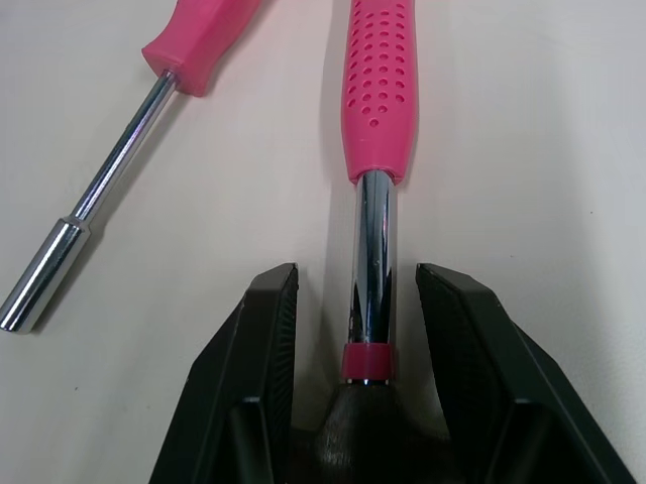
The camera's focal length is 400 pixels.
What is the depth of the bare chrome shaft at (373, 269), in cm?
9.5
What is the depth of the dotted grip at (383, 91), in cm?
11.0
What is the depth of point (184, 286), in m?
0.105
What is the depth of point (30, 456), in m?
0.095
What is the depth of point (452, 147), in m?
0.111
